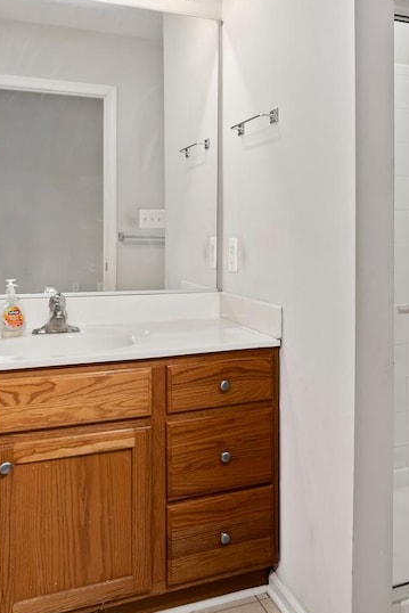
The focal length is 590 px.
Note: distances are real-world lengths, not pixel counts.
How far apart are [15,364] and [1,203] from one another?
736 millimetres

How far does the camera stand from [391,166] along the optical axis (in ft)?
4.86

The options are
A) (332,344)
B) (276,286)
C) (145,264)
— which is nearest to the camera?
(332,344)

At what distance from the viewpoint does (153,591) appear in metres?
1.80

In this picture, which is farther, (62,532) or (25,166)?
(25,166)

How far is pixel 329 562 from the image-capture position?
1.61 m

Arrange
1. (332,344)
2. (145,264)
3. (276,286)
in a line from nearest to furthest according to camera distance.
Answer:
(332,344)
(276,286)
(145,264)

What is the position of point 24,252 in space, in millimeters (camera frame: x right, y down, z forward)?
(-639, -194, 2104)

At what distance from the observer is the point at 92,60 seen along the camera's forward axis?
7.13 ft

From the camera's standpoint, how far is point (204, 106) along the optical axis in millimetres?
2334

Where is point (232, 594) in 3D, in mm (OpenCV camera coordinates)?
(96, 951, 1942)

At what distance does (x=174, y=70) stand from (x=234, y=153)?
41 cm

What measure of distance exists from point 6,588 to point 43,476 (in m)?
0.31

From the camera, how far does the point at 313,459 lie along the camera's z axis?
1706 millimetres

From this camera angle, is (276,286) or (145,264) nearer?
(276,286)

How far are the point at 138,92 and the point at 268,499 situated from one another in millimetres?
1557

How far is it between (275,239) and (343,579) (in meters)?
1.02

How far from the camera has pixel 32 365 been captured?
1618mm

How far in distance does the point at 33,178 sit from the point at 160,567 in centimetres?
138

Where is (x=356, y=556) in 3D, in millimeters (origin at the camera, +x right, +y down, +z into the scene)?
(391, 644, 1502)

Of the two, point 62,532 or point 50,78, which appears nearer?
point 62,532

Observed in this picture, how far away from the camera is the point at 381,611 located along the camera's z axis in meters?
1.54

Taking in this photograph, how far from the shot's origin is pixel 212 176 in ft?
7.66
